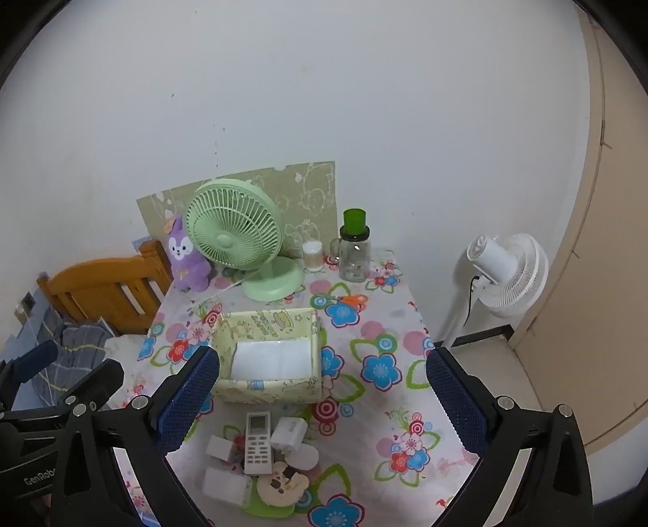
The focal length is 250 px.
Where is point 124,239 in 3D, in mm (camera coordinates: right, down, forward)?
(-674, -131, 644)

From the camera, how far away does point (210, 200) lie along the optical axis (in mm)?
408

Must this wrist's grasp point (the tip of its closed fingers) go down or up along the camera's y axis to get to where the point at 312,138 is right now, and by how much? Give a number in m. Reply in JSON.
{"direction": "up", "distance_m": 0.375}

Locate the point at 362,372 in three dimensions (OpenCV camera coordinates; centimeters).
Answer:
(7.6, 18.1, 45.1)

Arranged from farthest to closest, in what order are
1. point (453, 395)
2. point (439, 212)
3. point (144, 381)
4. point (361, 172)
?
1. point (439, 212)
2. point (361, 172)
3. point (144, 381)
4. point (453, 395)

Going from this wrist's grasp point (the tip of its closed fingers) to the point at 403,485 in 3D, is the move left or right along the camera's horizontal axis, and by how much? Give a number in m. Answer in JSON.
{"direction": "right", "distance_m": 0.128}

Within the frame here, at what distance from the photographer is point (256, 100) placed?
1.510ft

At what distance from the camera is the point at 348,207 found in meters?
0.668

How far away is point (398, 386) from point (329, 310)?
24.1cm

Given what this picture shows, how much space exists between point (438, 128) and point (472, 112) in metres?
0.128

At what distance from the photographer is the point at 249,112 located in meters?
0.478

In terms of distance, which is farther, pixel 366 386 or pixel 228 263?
pixel 228 263

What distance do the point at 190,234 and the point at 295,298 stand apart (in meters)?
0.298

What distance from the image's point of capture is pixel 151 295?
2.548ft

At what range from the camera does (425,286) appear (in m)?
0.884

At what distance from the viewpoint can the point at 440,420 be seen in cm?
35.3

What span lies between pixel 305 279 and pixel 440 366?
23.14 inches

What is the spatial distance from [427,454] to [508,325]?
130.7cm

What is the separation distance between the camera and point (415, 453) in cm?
31.7

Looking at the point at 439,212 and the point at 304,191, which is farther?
the point at 439,212

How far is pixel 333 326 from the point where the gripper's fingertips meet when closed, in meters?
0.423

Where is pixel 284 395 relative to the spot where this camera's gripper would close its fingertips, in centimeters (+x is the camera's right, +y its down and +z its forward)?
(-6.2, 15.4, 24.2)

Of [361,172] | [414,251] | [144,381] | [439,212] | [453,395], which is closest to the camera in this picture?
[453,395]

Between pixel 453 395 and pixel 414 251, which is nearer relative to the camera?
pixel 453 395

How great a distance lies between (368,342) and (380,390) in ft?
0.370

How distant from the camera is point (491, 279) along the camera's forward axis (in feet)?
2.127

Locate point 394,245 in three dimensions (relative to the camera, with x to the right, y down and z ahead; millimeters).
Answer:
(226, -101, 759)
